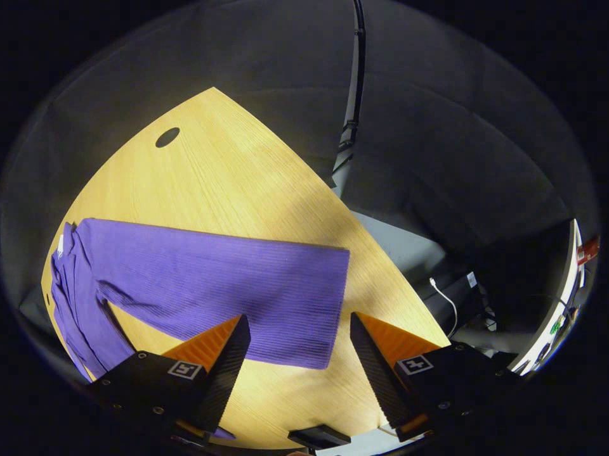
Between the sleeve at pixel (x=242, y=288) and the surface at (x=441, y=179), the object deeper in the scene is the surface at (x=441, y=179).
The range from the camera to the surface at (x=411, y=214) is 0.79 m.
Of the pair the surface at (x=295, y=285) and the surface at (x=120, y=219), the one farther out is the surface at (x=120, y=219).
